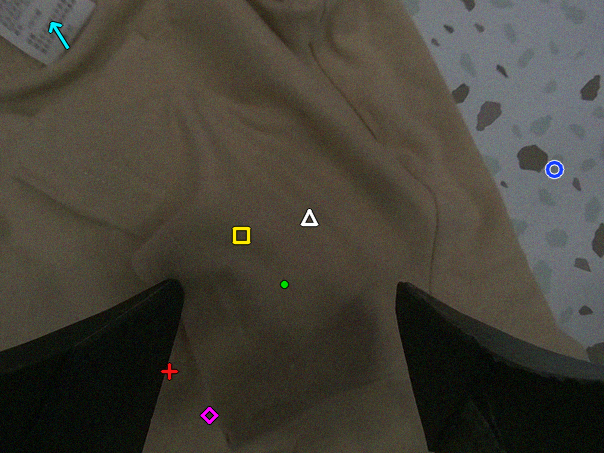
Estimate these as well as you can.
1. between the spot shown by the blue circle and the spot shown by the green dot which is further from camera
Of the two, the spot shown by the blue circle and the spot shown by the green dot, the farther is the spot shown by the blue circle.
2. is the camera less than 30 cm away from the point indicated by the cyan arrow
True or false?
true
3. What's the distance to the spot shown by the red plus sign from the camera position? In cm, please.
The distance between the lens and the spot shown by the red plus sign is 16.0 cm.
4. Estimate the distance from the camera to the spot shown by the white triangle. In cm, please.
The spot shown by the white triangle is at a depth of 17.3 cm.
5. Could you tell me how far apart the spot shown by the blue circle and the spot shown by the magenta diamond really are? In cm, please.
A string stretched from the spot shown by the blue circle to the spot shown by the magenta diamond would measure 22.9 cm.
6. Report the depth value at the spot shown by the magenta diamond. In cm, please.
The camera is separated from the spot shown by the magenta diamond by 16.2 cm.
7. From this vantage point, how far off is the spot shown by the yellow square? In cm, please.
In camera coordinates, the spot shown by the yellow square has a depth of 16.0 cm.
